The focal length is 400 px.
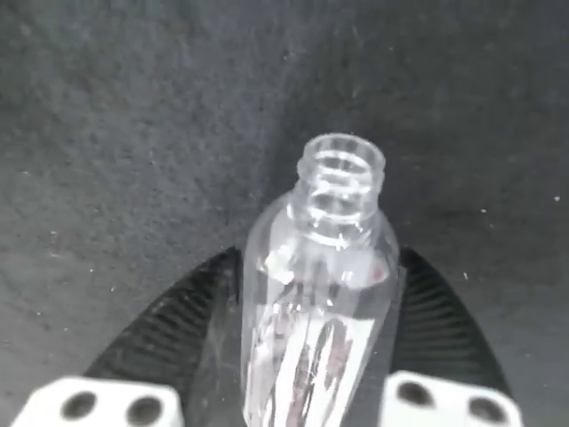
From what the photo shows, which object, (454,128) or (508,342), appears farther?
(508,342)

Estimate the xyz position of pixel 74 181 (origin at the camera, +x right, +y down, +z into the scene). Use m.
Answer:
(-0.068, -0.010, 0.136)

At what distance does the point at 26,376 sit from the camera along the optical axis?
0.235m

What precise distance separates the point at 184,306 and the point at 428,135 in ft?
0.254

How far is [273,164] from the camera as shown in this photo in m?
0.119

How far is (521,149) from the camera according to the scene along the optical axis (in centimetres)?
10.4

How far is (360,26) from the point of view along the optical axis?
9.2 cm

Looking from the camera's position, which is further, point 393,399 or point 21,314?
point 21,314

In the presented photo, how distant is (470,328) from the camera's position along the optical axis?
0.095 meters

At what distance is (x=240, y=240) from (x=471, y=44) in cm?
9.0

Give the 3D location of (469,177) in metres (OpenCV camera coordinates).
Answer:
(0.052, -0.009, 0.112)

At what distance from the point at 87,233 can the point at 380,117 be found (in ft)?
0.370

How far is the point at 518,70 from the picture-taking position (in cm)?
9.2

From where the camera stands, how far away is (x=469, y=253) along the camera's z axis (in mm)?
128

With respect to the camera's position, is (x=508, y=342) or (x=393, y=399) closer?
(x=393, y=399)

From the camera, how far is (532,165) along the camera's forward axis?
0.106 meters

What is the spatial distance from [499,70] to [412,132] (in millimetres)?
24

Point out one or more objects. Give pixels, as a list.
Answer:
- topless bottle (310, 320)
